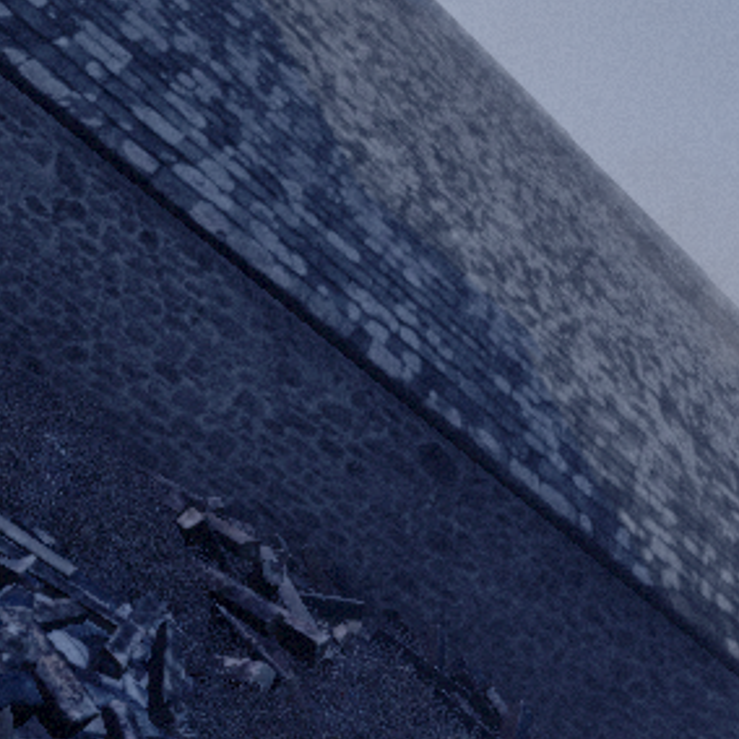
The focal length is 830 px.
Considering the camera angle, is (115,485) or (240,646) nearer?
(240,646)

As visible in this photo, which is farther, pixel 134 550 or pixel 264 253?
pixel 264 253

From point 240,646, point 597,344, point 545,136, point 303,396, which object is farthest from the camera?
point 545,136

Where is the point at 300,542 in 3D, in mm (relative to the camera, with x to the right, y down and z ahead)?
(-828, 2120, 10568)

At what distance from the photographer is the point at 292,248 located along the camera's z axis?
10168 millimetres

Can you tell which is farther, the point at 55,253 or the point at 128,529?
the point at 55,253

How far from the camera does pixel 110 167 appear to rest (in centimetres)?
935

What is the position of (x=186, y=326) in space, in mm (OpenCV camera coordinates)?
(-2110, -528, 9805)

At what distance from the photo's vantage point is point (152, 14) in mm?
10491

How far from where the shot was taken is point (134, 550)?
6.98 meters

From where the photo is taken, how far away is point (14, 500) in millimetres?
7023

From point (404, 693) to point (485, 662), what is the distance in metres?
2.67

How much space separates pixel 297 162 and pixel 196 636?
6.40 metres

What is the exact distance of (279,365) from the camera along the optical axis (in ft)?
33.2

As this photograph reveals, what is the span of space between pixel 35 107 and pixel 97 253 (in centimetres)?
168

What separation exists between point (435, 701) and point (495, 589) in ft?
6.45

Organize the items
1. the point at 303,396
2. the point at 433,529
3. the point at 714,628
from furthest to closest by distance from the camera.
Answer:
1. the point at 714,628
2. the point at 433,529
3. the point at 303,396

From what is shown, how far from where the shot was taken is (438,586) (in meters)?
11.1

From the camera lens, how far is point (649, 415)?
13743 mm

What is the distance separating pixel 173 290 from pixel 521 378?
16.7ft

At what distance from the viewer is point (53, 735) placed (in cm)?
504

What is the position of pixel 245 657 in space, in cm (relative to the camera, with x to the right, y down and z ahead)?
(-95, 224, 677)

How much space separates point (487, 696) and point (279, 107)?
8.10 m
